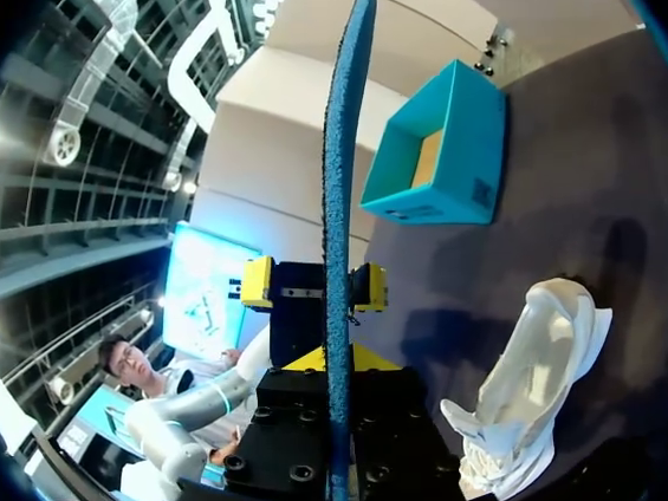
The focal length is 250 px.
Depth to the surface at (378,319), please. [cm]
It's 66.5 centimetres away.

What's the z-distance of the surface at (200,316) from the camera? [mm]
I'd estimate 1656 millimetres.

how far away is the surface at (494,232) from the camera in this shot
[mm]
352 millimetres.

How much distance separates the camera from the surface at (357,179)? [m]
Estimated at 1.760 metres.

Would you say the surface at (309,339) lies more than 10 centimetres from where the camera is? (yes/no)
Yes.

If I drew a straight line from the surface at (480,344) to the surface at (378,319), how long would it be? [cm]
About 37.1 centimetres.

